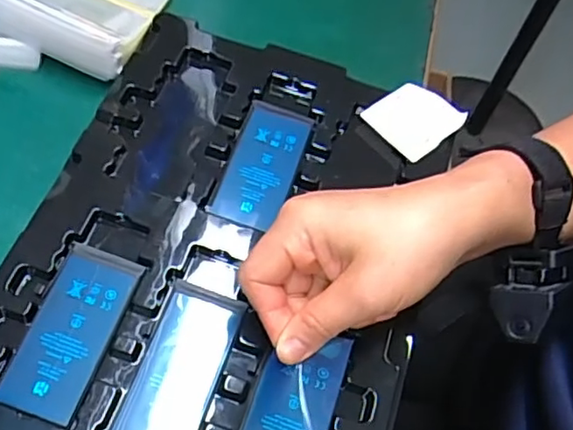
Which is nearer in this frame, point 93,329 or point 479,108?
point 93,329

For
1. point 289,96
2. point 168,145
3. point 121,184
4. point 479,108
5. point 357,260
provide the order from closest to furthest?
point 357,260 → point 121,184 → point 168,145 → point 289,96 → point 479,108

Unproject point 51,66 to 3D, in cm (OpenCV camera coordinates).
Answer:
(-16.4, -10.2, 41.1)

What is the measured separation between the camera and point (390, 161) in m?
0.416

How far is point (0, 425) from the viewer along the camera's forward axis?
26.5 centimetres

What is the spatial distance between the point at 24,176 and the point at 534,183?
0.962 feet

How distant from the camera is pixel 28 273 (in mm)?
312

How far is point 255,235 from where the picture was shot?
360 millimetres

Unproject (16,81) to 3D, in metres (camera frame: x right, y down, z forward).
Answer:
(-0.188, -0.092, 0.407)

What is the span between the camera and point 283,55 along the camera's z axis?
445 millimetres

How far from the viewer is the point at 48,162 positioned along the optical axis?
372mm

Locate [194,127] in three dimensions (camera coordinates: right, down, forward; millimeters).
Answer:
(-62, -57, 397)

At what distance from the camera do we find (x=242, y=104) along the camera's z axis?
1.343 feet

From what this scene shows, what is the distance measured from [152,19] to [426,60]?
211 mm

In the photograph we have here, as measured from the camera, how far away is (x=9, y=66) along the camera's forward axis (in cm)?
41.1

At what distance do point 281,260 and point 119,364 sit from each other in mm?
103

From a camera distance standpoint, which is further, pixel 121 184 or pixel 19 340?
pixel 121 184

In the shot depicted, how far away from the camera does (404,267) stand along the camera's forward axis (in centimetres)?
27.3

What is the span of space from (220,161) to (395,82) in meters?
0.155

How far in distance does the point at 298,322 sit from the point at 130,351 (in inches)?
3.60

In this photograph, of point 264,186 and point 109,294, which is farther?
point 264,186

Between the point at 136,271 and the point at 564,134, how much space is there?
24.9cm

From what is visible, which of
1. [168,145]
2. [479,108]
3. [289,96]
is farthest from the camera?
[479,108]
